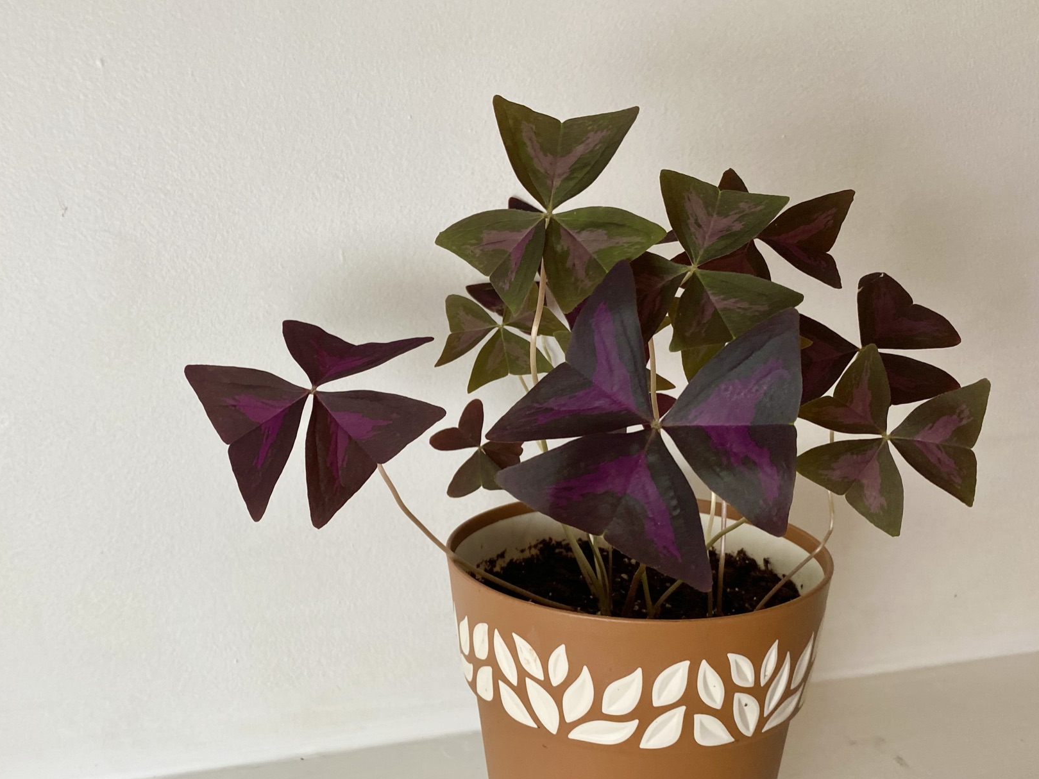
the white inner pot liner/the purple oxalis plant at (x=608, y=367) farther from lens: The white inner pot liner.
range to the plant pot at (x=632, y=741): 17.5 in.
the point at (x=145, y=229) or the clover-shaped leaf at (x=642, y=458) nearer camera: The clover-shaped leaf at (x=642, y=458).
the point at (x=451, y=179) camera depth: 22.3 in.
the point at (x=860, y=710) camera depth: 25.7 in.
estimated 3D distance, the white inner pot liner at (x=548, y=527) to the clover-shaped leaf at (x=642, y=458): 6.0 in.
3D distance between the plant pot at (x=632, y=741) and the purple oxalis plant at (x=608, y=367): 5.2 in.
